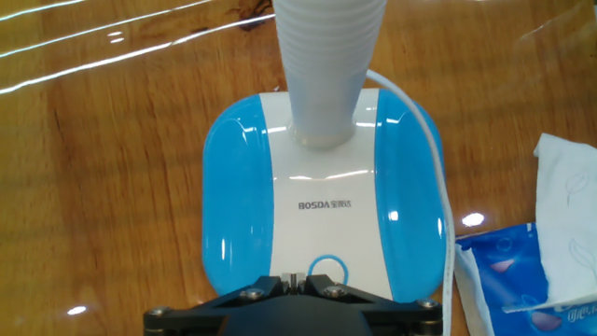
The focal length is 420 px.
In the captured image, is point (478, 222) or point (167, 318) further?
point (478, 222)

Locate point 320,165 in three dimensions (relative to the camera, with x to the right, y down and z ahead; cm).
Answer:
(1.3, 0.1, 27.9)

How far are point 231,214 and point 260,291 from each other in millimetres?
150

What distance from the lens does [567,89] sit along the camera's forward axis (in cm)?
32.2

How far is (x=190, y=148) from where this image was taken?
0.32 m

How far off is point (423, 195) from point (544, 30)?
0.565ft

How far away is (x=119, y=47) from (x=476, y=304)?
1.035 ft

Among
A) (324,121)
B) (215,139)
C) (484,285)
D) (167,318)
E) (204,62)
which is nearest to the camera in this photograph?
(167,318)

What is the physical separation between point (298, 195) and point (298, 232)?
0.079ft

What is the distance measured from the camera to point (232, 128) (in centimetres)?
28.9

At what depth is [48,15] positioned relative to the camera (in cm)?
33.5

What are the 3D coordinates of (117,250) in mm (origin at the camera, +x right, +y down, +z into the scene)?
(-133, 62, 306)

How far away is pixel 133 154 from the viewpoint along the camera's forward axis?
1.039 feet

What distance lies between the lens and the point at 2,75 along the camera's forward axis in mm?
327

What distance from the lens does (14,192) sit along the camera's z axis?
313 mm

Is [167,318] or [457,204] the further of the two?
[457,204]

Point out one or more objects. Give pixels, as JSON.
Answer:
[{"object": "white stem", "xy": [326, 65]}, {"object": "blue ring button", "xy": [328, 270]}]

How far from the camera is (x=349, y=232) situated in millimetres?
273
